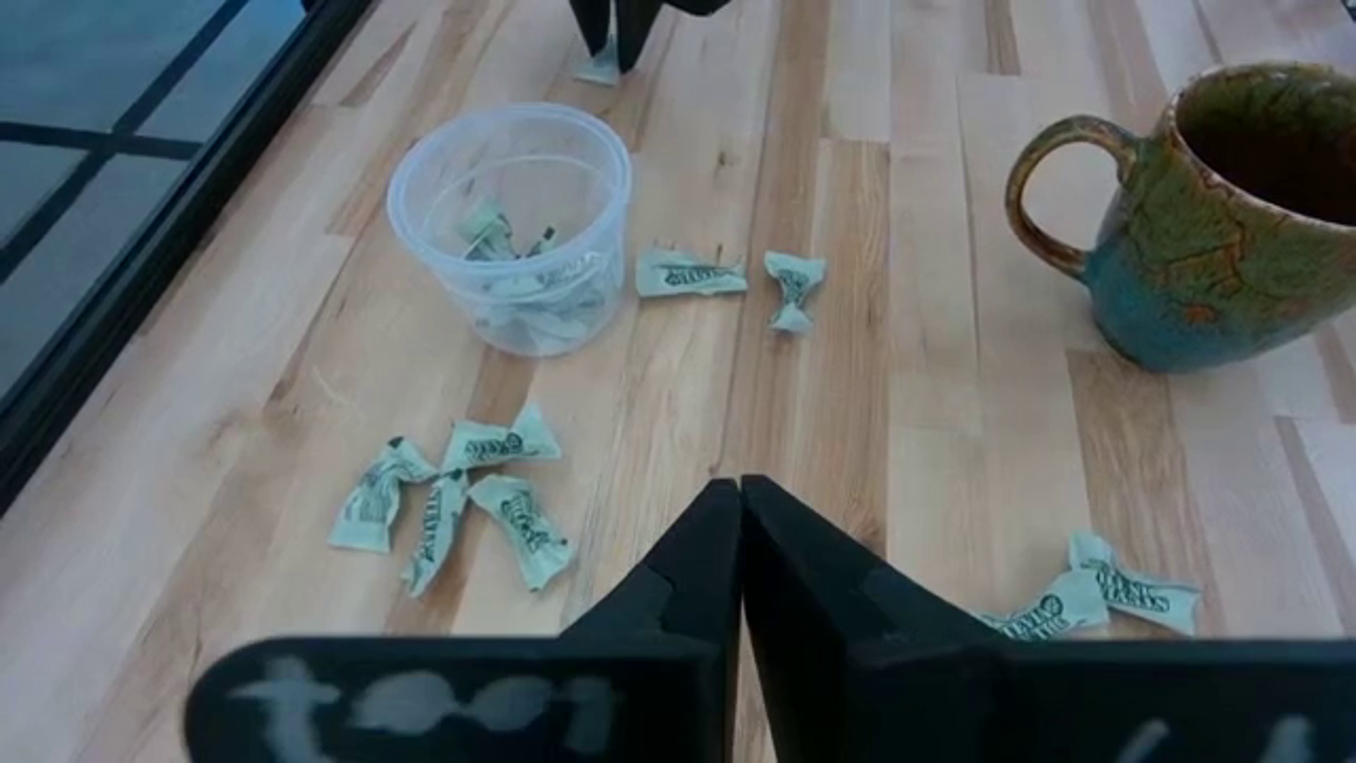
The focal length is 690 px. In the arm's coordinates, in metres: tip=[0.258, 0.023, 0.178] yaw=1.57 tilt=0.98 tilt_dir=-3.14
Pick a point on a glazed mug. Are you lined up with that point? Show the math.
Glazed mug: pixel (1217, 268)
Where the gripper would land if lowered vertically: (720, 725)
Error right in the picture ~ 0.194 m
Error up in the picture ~ 0.141 m
Picture right, in the arm's axes = (cos(yaw), sin(yaw)) = (cos(1.57), sin(1.57)) = (0.001, 1.000)
Picture up, in the arm's axes = (-sin(yaw), cos(yaw)) = (-1.000, 0.001)
Move = error right * picture right + error up * picture up = 0.194 * (0.001, 1.000) + 0.141 * (-1.000, 0.001) = (-0.141, 0.194) m
Target = tip + move = (0.258, 0.023) + (-0.141, 0.194) = (0.117, 0.217) m
Length of the move = sqrt((-0.141)**2 + 0.194**2) = 0.240 m
Lined up (within 0.02 m)? 0.240 >= 0.02, so no
